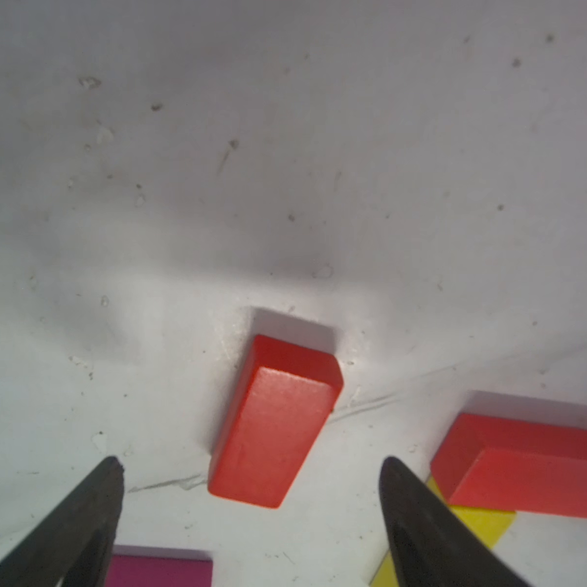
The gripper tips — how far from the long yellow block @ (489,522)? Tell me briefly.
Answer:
approx 10.5 cm
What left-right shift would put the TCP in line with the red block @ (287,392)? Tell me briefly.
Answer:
Close to 1.0 cm to the right.
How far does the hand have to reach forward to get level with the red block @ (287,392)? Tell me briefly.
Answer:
Approx. 1.5 cm.
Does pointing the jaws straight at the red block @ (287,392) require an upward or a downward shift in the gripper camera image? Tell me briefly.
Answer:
Up from the camera's view.
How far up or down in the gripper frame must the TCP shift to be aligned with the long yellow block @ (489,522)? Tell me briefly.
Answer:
Go 4.7 cm down.
